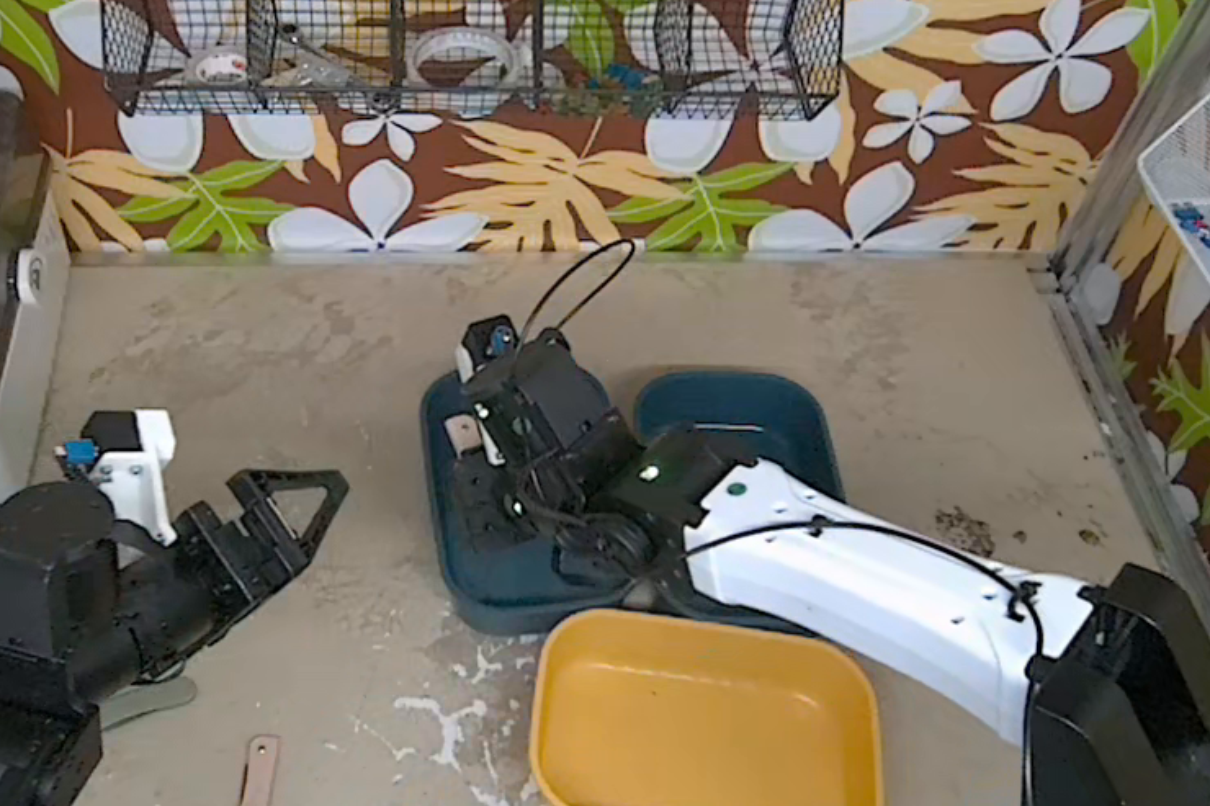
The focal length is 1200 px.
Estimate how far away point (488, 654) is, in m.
0.954
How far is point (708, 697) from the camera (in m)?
0.927
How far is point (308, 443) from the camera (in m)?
1.091
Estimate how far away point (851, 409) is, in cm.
111.3
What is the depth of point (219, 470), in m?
1.066
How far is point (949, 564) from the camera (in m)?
0.534
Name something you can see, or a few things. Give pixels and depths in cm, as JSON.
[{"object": "yellow storage box", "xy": [746, 741], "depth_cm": 89.9}]
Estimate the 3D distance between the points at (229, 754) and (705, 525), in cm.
46.5
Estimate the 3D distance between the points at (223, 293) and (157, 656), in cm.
60.7
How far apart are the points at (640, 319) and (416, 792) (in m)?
0.521
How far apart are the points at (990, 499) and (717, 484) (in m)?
0.569
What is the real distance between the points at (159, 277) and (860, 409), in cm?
70.3
